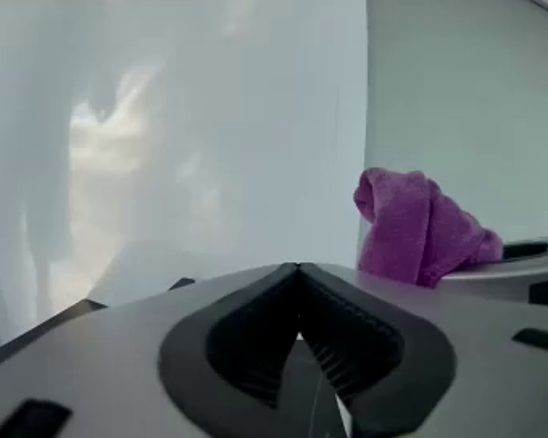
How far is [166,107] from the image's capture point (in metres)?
0.705

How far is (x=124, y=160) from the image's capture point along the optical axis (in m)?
0.744

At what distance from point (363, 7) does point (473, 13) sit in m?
0.750

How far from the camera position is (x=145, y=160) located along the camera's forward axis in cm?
74.2

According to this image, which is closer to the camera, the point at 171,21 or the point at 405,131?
the point at 171,21

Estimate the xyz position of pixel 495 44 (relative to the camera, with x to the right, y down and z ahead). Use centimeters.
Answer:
(114.8, -81.6, 72.9)

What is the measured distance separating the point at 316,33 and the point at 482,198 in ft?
3.393

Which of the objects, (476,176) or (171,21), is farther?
(476,176)

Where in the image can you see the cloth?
(421, 227)

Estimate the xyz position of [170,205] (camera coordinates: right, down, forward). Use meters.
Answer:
(-0.333, -0.034, 0.767)

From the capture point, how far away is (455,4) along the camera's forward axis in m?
0.696

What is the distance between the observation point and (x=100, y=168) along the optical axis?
29.52 inches

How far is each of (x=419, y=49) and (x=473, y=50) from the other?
326mm

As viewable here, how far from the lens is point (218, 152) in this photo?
72.9 centimetres

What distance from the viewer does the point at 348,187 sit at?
739 millimetres

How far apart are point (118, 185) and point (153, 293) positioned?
1.251ft

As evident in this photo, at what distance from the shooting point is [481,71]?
2.530 ft
